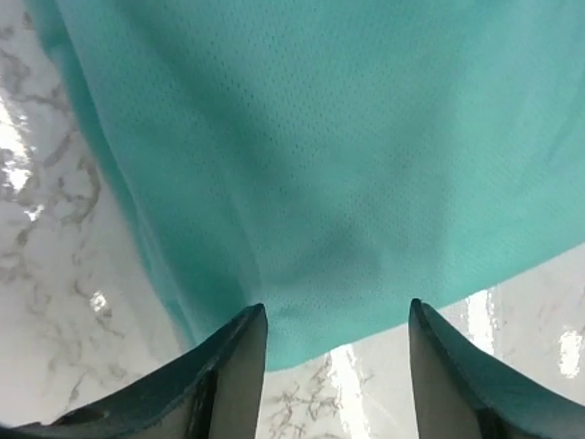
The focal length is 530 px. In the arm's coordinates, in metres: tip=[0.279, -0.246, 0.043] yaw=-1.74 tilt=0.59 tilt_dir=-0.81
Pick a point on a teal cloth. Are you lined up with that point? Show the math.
Teal cloth: pixel (343, 123)
Spot straight below the gripper: (305, 279)
Offset right in the picture ≈ 0.012 m
Offset up in the picture ≈ 0.050 m
Picture right, in the arm's axes = (cos(yaw), sin(yaw)) = (cos(-1.74), sin(-1.74)) = (-0.168, -0.986)
Picture up, in the arm's axes = (-sin(yaw), cos(yaw)) = (0.986, -0.168)
Move = offset right × picture right + offset up × picture up = 0.012 × (-0.168, -0.986) + 0.050 × (0.986, -0.168) = (0.047, -0.020) m
Goal = tip + move = (0.279, -0.246) + (0.047, -0.020) = (0.326, -0.266) m
Length of the move = √(0.047² + (-0.020)²) = 0.051 m
Lined up (within 0.02 m)? 0.051 ≥ 0.02, so no
